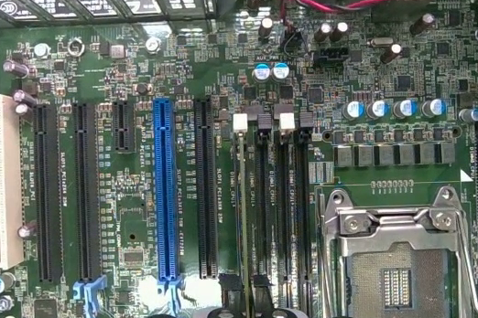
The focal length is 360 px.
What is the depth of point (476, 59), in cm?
18.5
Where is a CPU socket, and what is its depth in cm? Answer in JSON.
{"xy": [397, 280], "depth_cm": 18.2}
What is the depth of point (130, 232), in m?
0.19
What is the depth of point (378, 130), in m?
0.18
